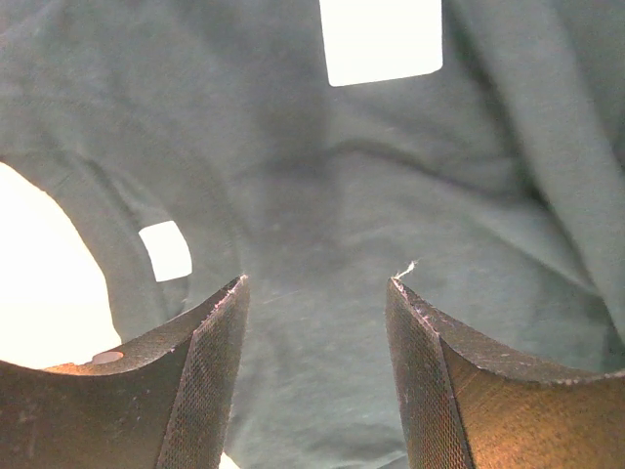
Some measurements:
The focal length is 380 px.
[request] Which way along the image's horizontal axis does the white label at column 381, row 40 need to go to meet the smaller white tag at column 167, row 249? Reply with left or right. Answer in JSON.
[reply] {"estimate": "left"}
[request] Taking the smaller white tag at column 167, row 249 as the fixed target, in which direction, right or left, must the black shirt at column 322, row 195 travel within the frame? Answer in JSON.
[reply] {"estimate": "left"}
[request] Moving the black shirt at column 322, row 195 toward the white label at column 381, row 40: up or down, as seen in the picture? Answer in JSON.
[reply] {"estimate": "up"}
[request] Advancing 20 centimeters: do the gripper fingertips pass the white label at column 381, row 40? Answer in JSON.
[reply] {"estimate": true}
